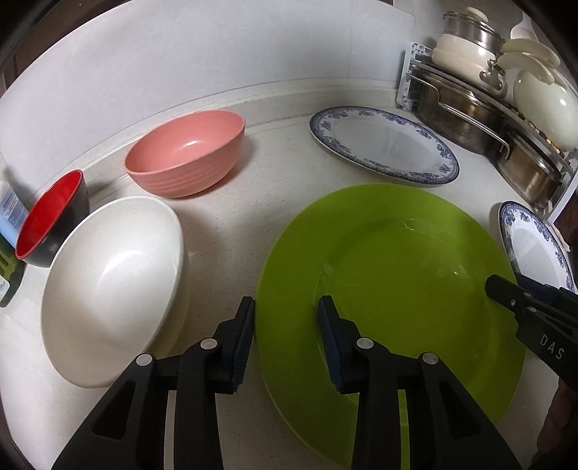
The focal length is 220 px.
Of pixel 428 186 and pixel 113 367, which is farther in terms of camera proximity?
pixel 428 186

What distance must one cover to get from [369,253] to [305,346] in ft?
0.262

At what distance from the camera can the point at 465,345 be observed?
0.106 metres

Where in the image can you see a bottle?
(9, 213)

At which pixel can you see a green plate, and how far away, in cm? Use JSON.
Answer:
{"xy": [397, 275], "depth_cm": 14.1}

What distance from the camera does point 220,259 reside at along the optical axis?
0.506 ft

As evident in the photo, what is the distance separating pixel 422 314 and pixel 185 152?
0.885ft

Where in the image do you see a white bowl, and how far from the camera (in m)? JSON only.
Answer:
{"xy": [112, 282], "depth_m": 0.142}

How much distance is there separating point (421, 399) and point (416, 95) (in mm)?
499

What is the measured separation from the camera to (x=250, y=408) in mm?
97

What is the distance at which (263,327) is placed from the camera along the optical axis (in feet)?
0.353

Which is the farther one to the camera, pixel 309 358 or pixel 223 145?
pixel 223 145

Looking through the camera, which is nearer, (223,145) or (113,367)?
(113,367)

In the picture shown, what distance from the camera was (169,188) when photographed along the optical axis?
0.159m

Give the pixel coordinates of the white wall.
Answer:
[181, 54]

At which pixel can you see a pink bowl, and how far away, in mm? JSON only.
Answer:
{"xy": [188, 152], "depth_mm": 216}

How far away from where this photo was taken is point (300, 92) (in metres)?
0.272

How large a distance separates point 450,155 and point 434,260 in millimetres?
198

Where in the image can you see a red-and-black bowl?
(51,217)

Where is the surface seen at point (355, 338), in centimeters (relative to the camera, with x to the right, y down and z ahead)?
(2.8, 3.7, 8.1)

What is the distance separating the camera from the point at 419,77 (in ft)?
0.876

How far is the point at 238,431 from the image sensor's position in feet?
0.288

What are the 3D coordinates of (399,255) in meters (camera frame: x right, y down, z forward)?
(0.083, 0.007, 0.149)
